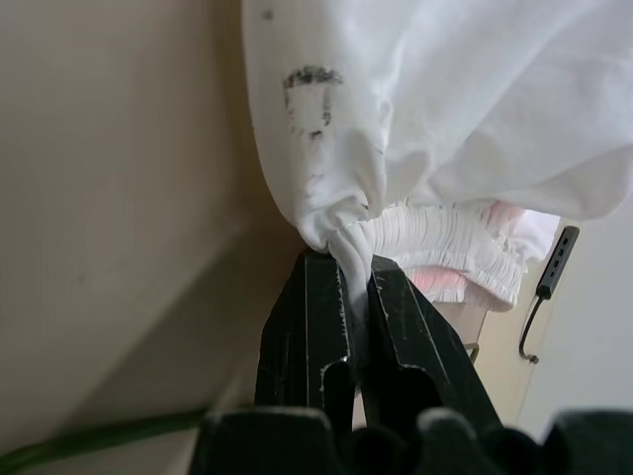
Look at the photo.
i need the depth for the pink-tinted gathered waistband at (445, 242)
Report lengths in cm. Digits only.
12.9
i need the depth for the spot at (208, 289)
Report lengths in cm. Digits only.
8.7
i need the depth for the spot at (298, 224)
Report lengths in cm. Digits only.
7.5
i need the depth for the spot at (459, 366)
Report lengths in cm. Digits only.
6.1
